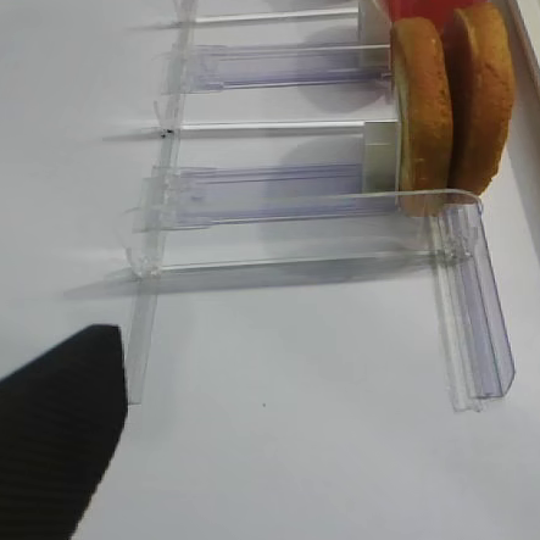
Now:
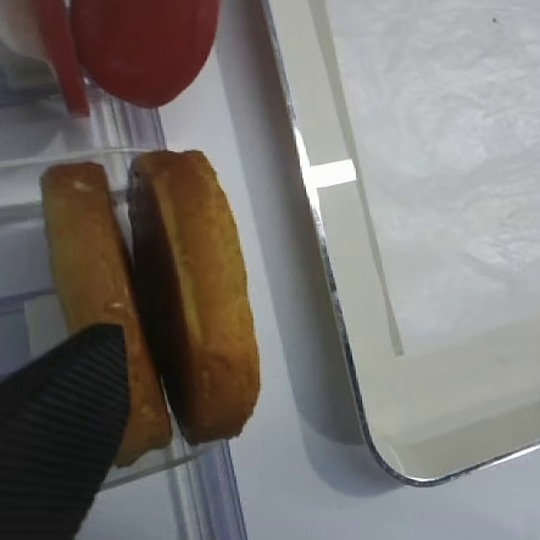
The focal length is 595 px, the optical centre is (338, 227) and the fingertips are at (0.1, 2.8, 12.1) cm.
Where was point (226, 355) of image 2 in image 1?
[493, 65]
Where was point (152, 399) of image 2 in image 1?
[444, 96]
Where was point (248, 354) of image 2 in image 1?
[506, 70]
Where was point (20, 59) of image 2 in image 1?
[377, 12]
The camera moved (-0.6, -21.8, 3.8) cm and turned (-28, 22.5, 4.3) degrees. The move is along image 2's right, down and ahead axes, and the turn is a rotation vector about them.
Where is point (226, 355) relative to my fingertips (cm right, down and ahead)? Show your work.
In image 1: (493, 65)
Lens distortion: small
Without the rotation = (493, 65) rotated by (28, -22.5, -4.3) degrees = (231, -331)
Shift in y = -331 - 355 = -686 px
Pixels from centre = -331 - 227 = -558 px
Depth = (focal length · move down - pixels from centre · move ahead) / shift = (595 · (-21.8) - (-558) · 3.8) / (-686) = (-12971 - (-2120.4)) / (-686) = -10850.6 / (-686) = 15.8 cm
Right of the camera = (x - centre x) · depth / focal length = (226 - 338) · 15.8 / 595 = -3.0 cm
Down from the camera = (y - centre y) · depth / focal length = (355 - 227) · 15.8 / 595 = 3.4 cm
From the fingertips = (right, down, depth) - fingertips = (-3.0, 3.4, 15.8) - (0.1, 2.8, 12.1) = (-3.1, 0.6, 3.7) cm
Between the fingers? no
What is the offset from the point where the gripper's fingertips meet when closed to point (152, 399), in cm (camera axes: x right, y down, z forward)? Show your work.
In image 1: (444, 96)
Lens distortion: small
Without the rotation = (444, 96) rotated by (28, -22.5, -4.3) degrees = (171, -289)
Shift in y = -289 - 399 = -688 px
Pixels from centre = -289 - 227 = -516 px
Depth = (focal length · move down - pixels from centre · move ahead) / shift = (595 · (-21.8) - (-516) · 3.8) / (-688) = (-12971 - (-1960.8)) / (-688) = -11010.2 / (-688) = 16.0 cm
Right of the camera = (x - centre x) · depth / focal length = (152 - 338) · 16.0 / 595 = -5.0 cm
Down from the camera = (y - centre y) · depth / focal length = (399 - 227) · 16.0 / 595 = 4.6 cm
From the fingertips = (right, down, depth) - fingertips = (-5.0, 4.6, 16.0) - (0.1, 2.8, 12.1) = (-5.1, 1.8, 3.9) cm
Between the fingers? no
